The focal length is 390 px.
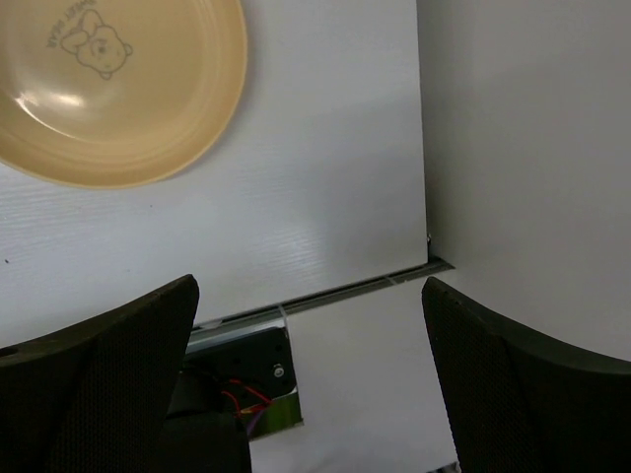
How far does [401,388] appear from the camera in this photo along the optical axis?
0.438m

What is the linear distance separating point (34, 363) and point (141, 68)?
0.261 m

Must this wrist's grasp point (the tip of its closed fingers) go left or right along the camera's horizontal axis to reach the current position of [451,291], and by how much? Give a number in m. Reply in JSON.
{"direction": "right", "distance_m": 0.046}

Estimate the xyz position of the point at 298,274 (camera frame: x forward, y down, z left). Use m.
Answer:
(0.361, 0.038, 0.024)

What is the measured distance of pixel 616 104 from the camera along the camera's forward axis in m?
0.227

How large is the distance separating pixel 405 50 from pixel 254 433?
391mm

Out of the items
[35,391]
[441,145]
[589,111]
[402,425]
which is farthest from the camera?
[402,425]

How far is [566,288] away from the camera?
289 mm

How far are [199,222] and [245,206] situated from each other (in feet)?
0.129

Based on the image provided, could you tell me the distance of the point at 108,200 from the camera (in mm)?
292

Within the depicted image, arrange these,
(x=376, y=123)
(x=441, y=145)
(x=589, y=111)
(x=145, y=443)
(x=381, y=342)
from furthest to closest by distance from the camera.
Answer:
(x=381, y=342), (x=441, y=145), (x=376, y=123), (x=589, y=111), (x=145, y=443)

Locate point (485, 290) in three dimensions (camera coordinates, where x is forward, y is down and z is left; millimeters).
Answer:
(377, 55, -158)

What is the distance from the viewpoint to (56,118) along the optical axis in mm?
264

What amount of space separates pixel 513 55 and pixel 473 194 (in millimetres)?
121

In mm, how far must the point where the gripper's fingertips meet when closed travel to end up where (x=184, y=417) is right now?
189

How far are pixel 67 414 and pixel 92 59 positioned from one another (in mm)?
267

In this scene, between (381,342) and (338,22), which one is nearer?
(338,22)

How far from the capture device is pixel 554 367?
0.064 meters

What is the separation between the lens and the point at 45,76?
0.257 m

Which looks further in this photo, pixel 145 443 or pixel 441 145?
pixel 441 145

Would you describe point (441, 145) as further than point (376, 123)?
Yes

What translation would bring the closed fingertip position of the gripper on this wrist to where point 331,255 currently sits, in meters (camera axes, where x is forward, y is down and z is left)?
(0.219, 0.002, -0.013)

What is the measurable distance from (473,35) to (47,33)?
12.53 inches

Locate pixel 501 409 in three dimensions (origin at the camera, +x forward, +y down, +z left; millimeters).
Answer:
(82, 38, -38)

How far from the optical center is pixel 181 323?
0.431ft

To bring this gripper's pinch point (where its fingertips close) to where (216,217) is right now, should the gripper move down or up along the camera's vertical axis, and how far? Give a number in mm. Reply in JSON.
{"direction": "up", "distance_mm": 33}

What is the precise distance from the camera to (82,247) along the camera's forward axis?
0.295 metres
